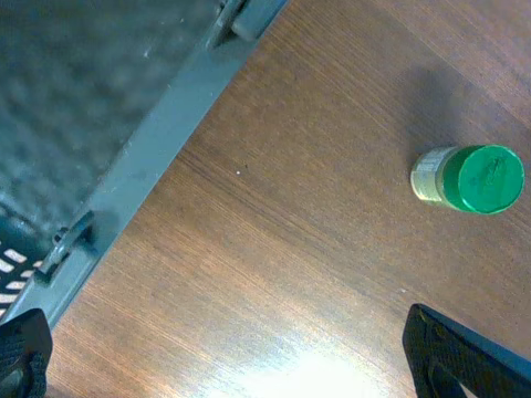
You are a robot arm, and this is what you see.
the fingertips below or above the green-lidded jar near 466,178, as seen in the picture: below
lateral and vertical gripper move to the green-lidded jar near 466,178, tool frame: 0.22 m to the right, 0.06 m down
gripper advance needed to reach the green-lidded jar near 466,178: 0.24 m
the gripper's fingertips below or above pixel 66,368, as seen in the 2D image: above
